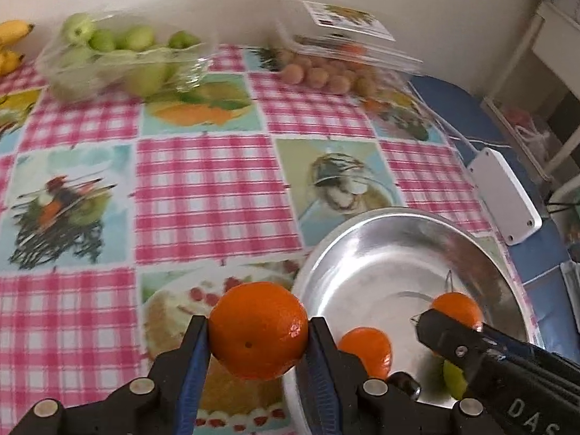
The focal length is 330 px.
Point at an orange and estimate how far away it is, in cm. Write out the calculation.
Location: (258, 323)
Endpoints: (208, 330), (307, 330)
Size in pixels = 307 - 208 = 99 px
True size ≈ 3.3 cm
Depth = focal length × true size / size in pixels = 330 × 3.3 / 99 = 11.0 cm
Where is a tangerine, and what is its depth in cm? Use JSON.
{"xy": [454, 304], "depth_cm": 14.9}
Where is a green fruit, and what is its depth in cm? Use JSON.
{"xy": [78, 28], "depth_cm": 26.8}
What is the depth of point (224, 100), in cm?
32.1
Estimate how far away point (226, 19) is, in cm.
36.8
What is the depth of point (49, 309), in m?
0.188
